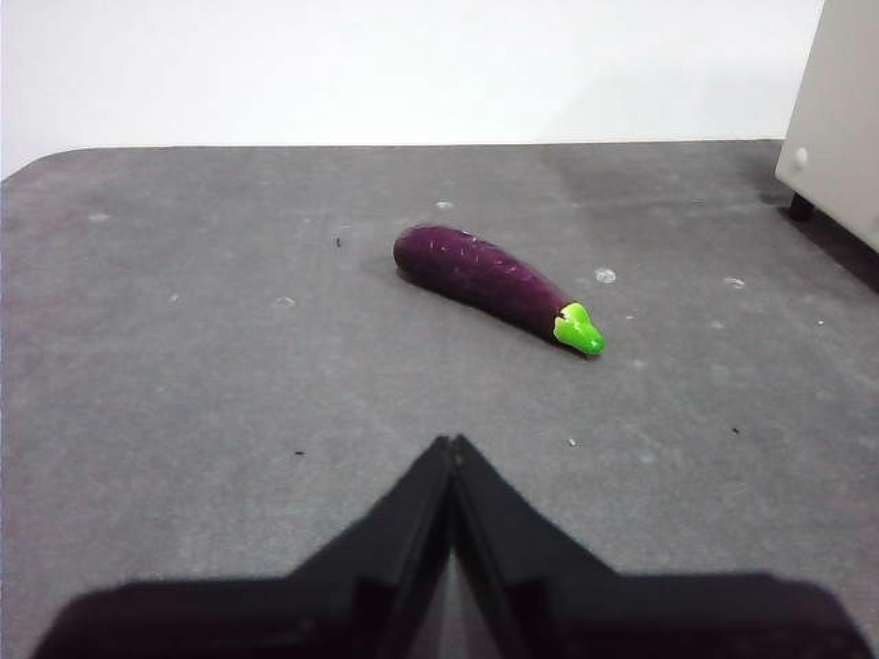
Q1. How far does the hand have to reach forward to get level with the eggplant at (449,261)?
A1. about 301mm

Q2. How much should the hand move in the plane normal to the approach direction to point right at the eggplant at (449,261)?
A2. 1mm to the left, 32mm down

